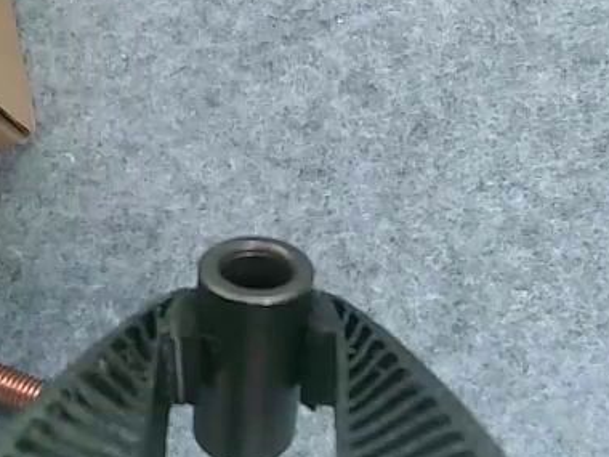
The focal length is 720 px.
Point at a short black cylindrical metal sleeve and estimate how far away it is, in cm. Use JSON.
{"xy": [254, 294], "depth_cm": 11.6}
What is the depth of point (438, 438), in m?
0.094
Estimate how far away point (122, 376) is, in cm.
10.4
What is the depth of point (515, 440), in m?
0.179
